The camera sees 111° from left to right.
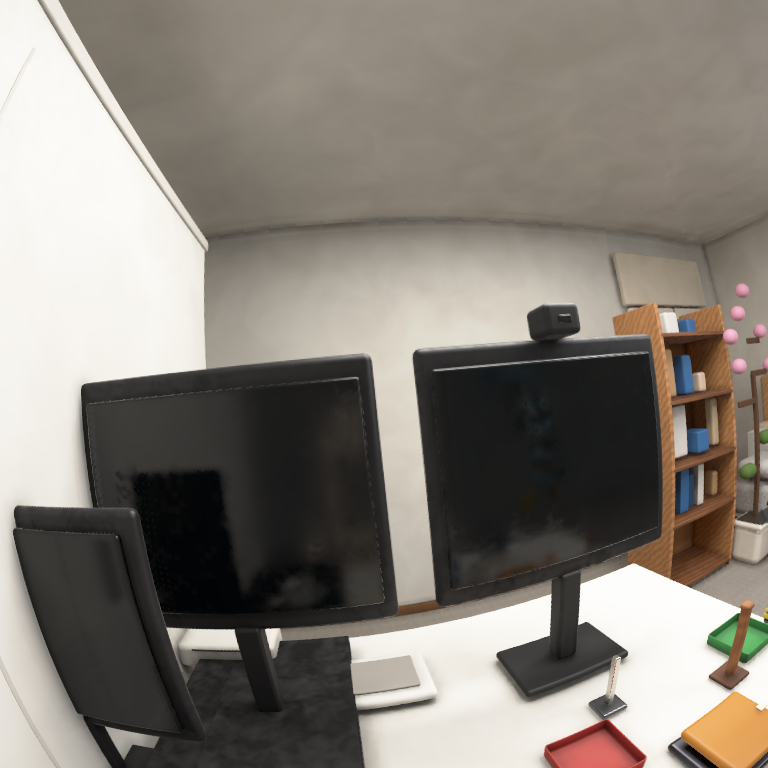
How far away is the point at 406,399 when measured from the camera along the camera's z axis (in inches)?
96.19

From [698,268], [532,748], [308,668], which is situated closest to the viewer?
[532,748]

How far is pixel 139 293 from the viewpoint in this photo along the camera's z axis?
2.822 feet

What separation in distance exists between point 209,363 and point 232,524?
1929mm

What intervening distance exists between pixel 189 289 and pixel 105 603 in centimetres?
113.7

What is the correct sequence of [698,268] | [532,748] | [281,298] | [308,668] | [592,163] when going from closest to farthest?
[532,748] → [308,668] → [592,163] → [281,298] → [698,268]

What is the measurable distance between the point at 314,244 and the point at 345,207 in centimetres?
32.8

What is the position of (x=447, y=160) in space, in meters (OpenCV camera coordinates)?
(0.334, -1.175, 1.843)

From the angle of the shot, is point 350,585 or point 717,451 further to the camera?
point 717,451

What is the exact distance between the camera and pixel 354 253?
97.38 inches

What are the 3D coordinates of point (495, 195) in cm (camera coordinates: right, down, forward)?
(70.3, -118.9, 224.4)

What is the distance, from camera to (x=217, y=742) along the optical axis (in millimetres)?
461

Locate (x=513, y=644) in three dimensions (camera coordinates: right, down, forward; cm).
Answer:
(32.0, 64.4, 79.9)

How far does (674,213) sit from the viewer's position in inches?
92.55

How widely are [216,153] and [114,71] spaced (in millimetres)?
691

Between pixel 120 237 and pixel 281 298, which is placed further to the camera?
pixel 281 298

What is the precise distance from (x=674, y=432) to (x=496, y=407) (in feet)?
6.55

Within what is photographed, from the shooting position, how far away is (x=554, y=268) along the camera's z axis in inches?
104.77

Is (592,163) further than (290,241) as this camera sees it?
No

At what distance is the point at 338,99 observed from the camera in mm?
1317

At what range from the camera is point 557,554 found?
669mm

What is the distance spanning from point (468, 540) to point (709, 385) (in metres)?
2.52

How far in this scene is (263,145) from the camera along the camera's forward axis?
60.86 inches
